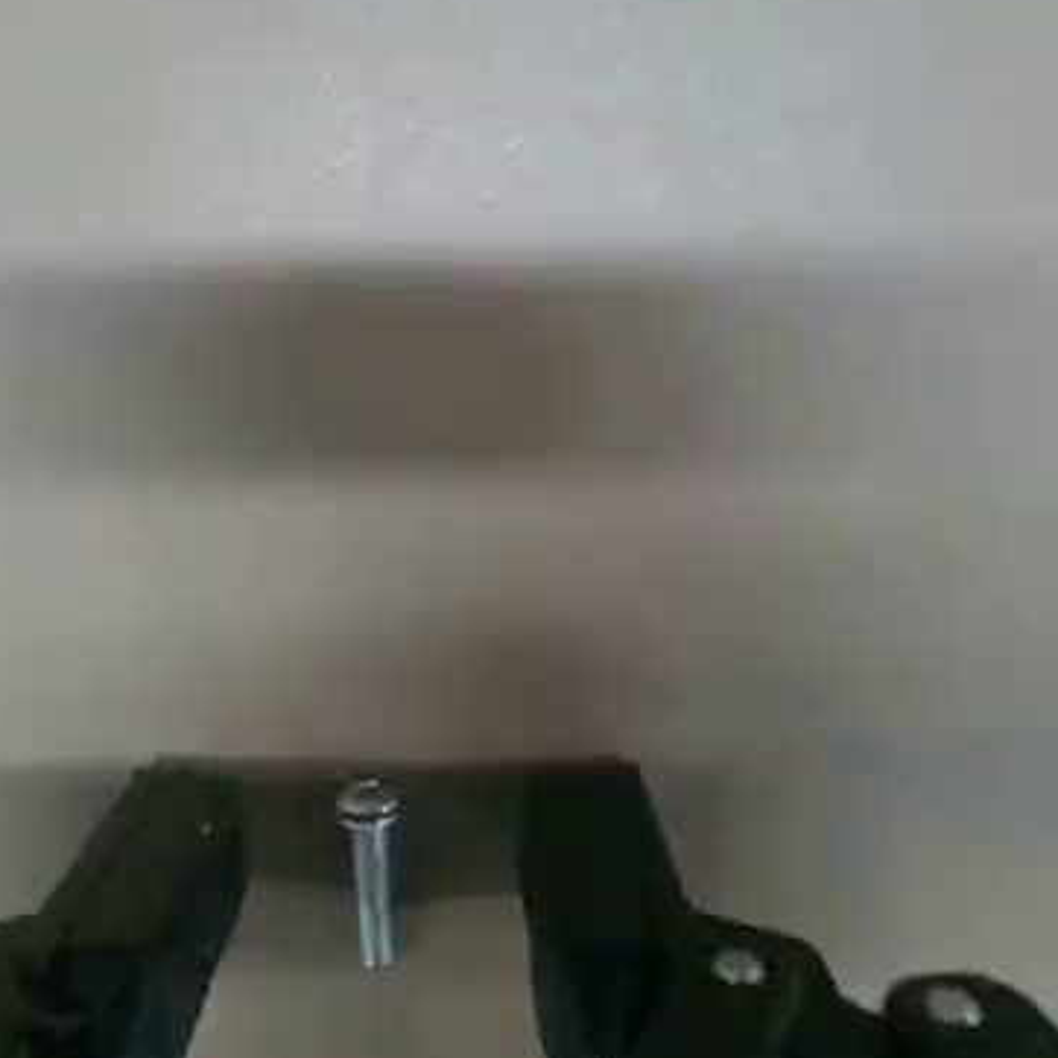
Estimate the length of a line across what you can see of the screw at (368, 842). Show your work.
Physical span ≈ 2.9 cm
Opposite edges: (368, 775), (368, 968)
Span in the image = 968 - 775 = 193 px
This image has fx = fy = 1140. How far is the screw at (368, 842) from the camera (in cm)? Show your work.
Depth = focal length × physical span / span in the image = 1140 × 2.9 / 193 = 17.1 cm
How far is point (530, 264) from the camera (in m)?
0.15
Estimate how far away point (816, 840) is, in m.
0.16
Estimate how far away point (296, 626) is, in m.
0.16
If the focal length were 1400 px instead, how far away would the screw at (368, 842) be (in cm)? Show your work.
Depth = focal length × physical span / span in the image = 1400 × 2.9 / 193 = 21.0 cm
